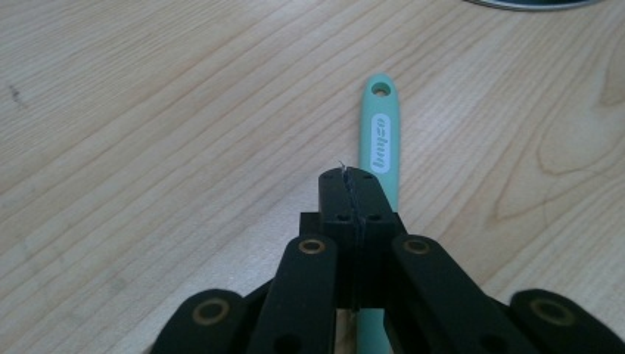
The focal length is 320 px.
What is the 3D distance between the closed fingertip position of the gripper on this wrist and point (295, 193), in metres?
0.017

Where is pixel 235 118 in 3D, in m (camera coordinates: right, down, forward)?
(-0.032, -0.024, 0.132)

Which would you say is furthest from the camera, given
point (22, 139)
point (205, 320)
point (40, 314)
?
point (22, 139)

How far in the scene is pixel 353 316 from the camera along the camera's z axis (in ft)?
0.287

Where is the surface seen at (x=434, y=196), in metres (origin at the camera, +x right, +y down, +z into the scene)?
(0.045, 0.007, 0.118)

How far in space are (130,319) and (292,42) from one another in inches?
5.00

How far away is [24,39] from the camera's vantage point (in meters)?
0.151

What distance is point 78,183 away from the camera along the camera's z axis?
0.124m

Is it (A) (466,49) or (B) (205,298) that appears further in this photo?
(A) (466,49)

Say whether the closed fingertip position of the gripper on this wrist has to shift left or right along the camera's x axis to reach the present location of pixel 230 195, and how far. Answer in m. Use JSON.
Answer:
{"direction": "left", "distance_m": 0.040}

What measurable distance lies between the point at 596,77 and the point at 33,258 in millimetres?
232

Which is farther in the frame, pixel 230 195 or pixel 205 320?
pixel 230 195

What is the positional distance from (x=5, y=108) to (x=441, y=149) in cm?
18.5

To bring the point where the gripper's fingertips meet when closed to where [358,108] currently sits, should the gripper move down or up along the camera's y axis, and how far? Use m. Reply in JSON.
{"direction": "up", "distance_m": 0.036}

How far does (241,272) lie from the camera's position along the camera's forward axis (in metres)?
0.110

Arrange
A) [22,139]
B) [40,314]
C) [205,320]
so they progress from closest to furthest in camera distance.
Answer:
[205,320] < [40,314] < [22,139]

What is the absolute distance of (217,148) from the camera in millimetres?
128

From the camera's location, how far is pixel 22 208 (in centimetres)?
12.1

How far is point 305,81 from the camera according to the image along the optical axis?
13.8 centimetres

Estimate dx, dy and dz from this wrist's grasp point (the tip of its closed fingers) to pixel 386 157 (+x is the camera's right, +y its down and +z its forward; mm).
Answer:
(18, -15, 5)

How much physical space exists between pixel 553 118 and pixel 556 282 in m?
0.065

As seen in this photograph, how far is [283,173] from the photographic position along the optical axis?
0.123 meters

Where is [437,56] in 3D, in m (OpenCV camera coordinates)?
(0.055, -0.053, 0.140)

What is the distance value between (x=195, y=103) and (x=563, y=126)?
15.1cm

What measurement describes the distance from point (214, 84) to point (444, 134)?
98mm

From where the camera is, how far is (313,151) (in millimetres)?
126

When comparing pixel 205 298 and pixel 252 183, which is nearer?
pixel 205 298
